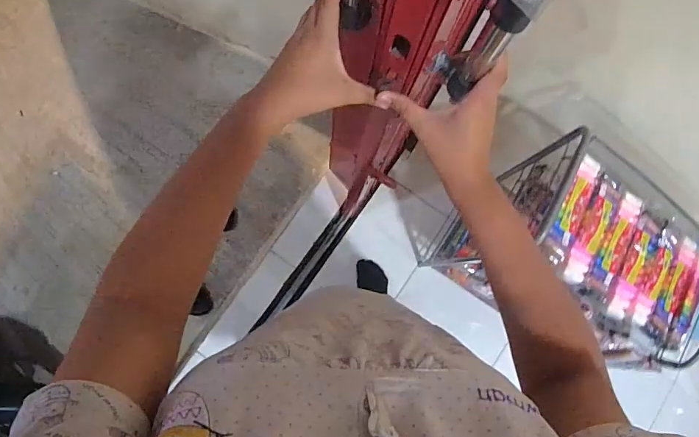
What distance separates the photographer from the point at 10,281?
4.613 feet

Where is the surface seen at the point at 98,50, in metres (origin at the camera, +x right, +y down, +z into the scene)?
(-1.046, -0.686, 1.586)

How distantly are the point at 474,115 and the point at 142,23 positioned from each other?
1.683 m

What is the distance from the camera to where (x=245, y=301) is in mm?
1350

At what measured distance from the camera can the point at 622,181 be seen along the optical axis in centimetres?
70.2

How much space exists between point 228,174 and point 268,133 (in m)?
0.054

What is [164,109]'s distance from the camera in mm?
1564

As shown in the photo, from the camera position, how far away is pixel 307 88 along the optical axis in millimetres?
407

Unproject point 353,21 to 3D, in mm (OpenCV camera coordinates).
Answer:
(5, -195, 421)

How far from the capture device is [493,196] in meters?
0.419

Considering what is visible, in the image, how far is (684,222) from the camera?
695 millimetres

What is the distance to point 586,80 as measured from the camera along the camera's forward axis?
2.321ft

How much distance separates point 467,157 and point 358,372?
0.762 ft

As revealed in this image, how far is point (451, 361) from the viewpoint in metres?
0.283

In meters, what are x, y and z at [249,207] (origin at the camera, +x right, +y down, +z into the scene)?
(-0.338, -0.034, 1.512)
